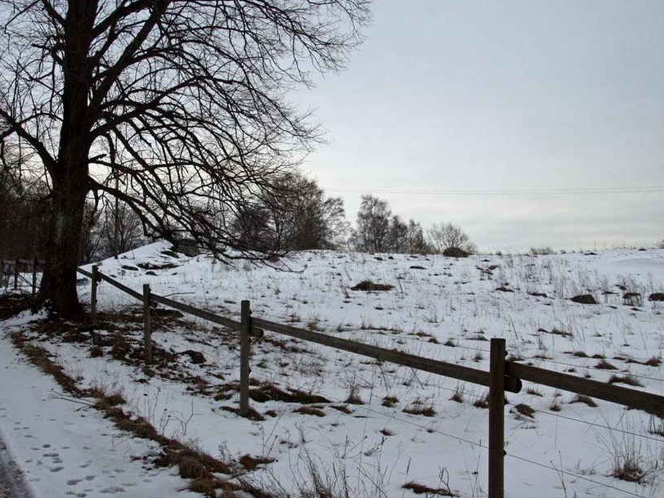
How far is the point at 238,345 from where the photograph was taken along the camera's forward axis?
10.0 meters

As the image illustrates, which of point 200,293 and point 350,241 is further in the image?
point 350,241

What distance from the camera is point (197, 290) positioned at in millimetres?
17415

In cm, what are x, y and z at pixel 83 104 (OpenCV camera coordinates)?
(-491, -287, 1019)

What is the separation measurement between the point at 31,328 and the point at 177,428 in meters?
6.14

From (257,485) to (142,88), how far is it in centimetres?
769

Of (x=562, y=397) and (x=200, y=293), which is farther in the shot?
(x=200, y=293)

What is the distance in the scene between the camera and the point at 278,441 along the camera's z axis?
5.03m

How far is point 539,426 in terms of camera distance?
601 centimetres

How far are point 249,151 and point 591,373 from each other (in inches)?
263

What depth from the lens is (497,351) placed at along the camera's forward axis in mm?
3449

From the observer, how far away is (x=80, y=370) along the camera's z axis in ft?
23.4

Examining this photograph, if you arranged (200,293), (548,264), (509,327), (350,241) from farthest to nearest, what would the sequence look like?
(350,241)
(548,264)
(200,293)
(509,327)

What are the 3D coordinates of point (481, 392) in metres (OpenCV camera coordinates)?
(1.93, 1.88, 7.32)

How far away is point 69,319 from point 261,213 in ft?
14.4

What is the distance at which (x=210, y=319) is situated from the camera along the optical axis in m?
6.30

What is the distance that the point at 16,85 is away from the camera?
29.6 feet

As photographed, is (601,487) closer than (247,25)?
Yes

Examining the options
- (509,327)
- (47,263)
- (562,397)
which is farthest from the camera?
(509,327)

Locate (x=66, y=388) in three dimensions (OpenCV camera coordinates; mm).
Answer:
(-3199, 1678, 6167)

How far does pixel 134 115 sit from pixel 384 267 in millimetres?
14179

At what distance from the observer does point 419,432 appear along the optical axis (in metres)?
5.57

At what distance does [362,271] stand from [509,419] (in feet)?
50.5
